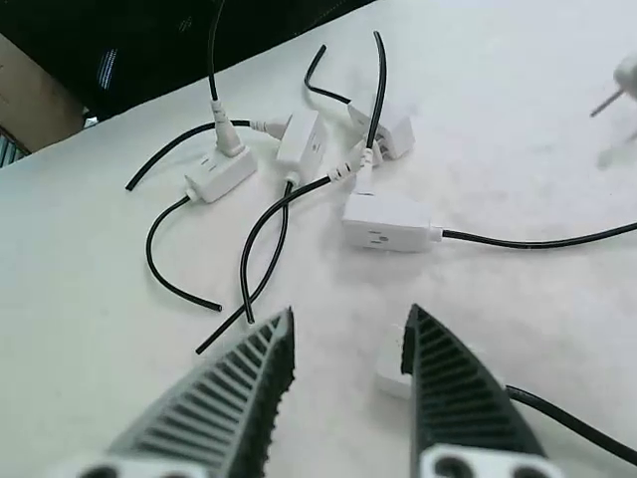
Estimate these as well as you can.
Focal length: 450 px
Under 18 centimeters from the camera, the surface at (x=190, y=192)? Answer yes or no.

no

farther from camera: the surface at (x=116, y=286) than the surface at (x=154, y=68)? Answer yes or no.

no

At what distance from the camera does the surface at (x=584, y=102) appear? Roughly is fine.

Depth: 30 centimeters.

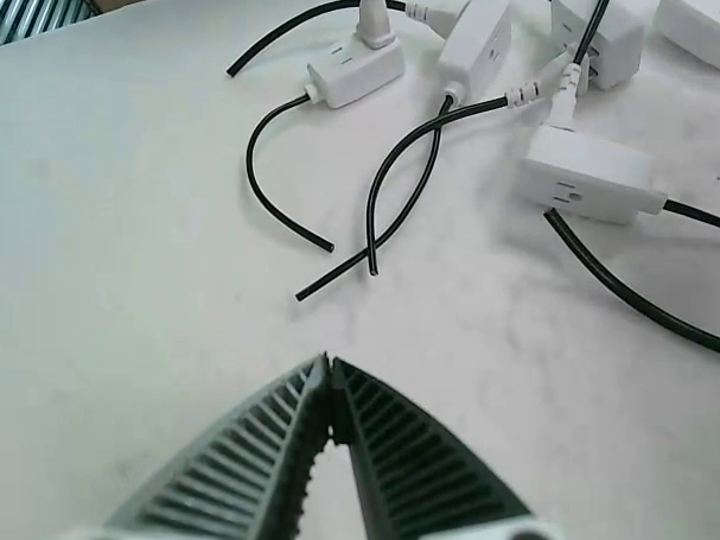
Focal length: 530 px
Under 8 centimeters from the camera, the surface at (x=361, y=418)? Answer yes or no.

no

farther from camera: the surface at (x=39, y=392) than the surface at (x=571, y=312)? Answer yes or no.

yes

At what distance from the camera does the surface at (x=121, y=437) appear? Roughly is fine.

Depth: 23 centimeters.

